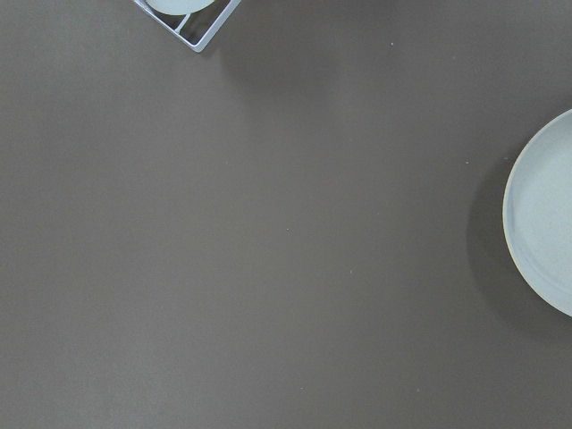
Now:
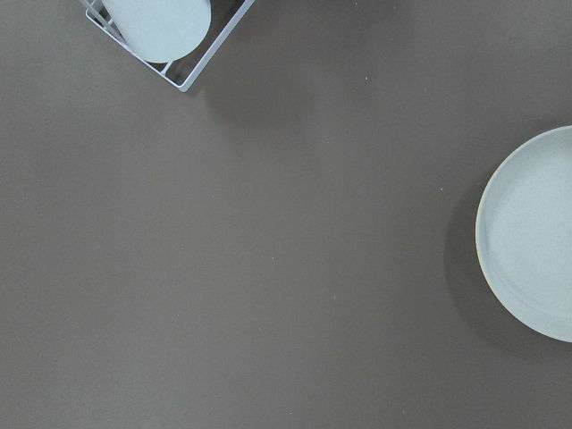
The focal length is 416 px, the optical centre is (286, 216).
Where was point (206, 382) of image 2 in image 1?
[214, 357]
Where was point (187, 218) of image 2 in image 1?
[198, 186]
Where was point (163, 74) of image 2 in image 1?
[177, 32]
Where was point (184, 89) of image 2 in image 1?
[199, 50]
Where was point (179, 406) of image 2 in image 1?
[185, 381]
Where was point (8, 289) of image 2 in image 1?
[9, 255]
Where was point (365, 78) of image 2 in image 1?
[392, 43]
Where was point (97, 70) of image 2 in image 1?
[107, 26]
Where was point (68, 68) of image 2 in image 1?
[76, 24]
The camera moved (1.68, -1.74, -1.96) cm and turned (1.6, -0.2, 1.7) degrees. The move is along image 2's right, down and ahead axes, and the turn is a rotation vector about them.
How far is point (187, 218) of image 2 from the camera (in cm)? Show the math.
Match in image 1: (198, 186)
Lens distortion: small
With the camera's turn undone = (198, 186) rotated by (-1.6, 0.2, -1.7) degrees = (199, 200)
Disparity in y = 200 − 218 = -18 px
Pixels from centre = 200 − 216 = -16 px
Depth = (focal length × move down − pixels from centre × move ahead) ÷ disparity = (416 × (-1.74) − (-16) × (-1.96)) ÷ (-18) = (-723.84 − 31.36) ÷ (-18) = -755.2 ÷ (-18) = 42.0 cm
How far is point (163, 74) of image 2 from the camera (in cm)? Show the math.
Match in image 1: (177, 32)
Lens distortion: small
With the camera's turn undone = (177, 32) rotated by (-1.6, 0.2, -1.7) degrees = (175, 49)
Disparity in y = 49 − 74 = -25 px
Pixels from centre = 49 − 216 = -167 px
Depth = (focal length × move down − pixels from centre × move ahead) ÷ disparity = (416 × (-1.74) − (-167) × (-1.96)) ÷ (-25) = (-723.84 − 327.32) ÷ (-25) = -1051.16 ÷ (-25) = 42.0 cm
